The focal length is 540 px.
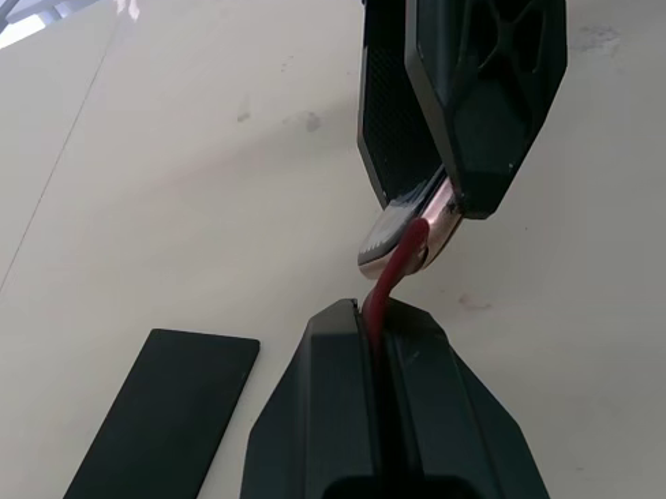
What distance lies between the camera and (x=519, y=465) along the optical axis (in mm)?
61

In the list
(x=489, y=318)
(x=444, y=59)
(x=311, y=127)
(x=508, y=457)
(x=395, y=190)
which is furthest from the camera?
(x=311, y=127)

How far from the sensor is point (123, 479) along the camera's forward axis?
0.19 metres

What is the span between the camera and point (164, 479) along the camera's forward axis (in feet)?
0.62

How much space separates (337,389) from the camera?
0.07 meters

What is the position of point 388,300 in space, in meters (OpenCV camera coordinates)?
(0.009, 0.008, 0.084)

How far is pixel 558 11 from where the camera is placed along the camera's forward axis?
0.09 metres

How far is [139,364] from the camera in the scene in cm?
22.5

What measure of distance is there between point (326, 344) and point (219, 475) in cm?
13.2

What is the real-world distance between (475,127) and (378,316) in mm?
33

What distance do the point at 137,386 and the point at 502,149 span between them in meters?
0.18

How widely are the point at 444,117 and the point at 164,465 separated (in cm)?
16.6

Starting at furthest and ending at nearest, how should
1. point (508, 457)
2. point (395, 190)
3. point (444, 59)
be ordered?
1. point (395, 190)
2. point (444, 59)
3. point (508, 457)

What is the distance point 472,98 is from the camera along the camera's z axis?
85mm

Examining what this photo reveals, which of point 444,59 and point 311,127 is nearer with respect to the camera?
point 444,59

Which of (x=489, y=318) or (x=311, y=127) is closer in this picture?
(x=489, y=318)

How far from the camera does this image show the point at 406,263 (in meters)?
0.09

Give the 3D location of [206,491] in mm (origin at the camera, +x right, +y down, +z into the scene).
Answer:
(-43, 83, 180)

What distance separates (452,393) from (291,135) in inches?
9.30

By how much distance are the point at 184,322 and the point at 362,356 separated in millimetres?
176

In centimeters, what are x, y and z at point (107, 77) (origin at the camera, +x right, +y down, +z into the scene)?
(-18.6, -14.1, 43.9)

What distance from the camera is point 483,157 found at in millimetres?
85

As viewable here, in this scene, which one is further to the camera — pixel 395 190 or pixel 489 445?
pixel 395 190
